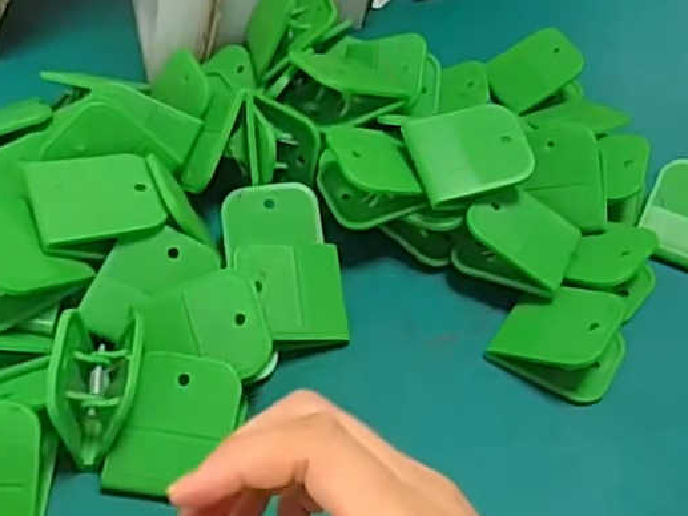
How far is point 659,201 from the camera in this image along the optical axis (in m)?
0.427

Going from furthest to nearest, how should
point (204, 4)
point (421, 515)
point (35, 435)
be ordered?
point (204, 4) → point (35, 435) → point (421, 515)

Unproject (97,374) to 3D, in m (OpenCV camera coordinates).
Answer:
(-0.098, 0.046, 0.351)

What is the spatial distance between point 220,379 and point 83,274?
0.256 ft

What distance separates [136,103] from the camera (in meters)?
0.427

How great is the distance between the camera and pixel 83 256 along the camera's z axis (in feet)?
1.228

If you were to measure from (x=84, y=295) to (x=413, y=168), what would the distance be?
0.158m

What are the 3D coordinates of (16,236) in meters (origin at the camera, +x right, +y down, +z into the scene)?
(-0.133, -0.009, 0.356)

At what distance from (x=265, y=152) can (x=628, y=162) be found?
18.8cm

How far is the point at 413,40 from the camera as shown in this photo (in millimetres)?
454

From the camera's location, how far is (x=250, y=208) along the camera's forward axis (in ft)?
1.351

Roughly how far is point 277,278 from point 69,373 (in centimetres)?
9.3

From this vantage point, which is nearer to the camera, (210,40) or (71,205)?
(71,205)

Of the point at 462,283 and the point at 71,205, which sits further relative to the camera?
the point at 462,283

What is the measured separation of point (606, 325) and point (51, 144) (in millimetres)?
265

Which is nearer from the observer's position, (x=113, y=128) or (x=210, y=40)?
(x=113, y=128)

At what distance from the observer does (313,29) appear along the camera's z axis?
45.7 centimetres

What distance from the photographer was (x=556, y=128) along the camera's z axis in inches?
16.91

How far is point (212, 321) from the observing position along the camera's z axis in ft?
1.181

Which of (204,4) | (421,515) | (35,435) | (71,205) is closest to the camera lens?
(421,515)

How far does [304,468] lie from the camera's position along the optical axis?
229 millimetres

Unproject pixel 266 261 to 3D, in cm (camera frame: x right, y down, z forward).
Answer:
(-3.4, 0.1, 38.1)

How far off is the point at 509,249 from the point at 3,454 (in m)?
0.226
